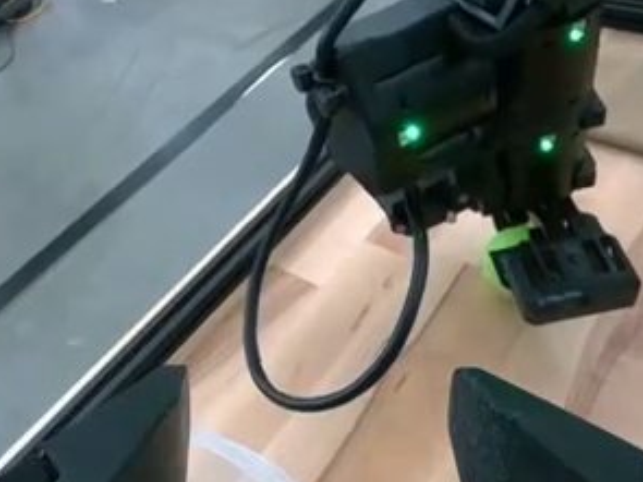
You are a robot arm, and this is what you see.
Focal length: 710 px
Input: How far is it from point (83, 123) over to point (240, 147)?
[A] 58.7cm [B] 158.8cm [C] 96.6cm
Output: A
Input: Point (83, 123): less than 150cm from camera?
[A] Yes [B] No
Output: B
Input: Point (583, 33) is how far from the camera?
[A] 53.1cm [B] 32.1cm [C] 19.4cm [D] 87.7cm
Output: B
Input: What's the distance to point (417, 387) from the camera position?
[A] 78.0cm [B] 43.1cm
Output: B
